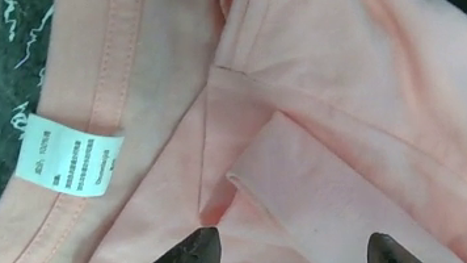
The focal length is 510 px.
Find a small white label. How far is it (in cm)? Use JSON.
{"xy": [68, 161], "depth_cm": 18.3}
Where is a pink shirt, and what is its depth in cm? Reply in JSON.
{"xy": [304, 104], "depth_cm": 20.2}
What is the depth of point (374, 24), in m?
0.191
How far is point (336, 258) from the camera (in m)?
0.221
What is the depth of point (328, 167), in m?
0.212
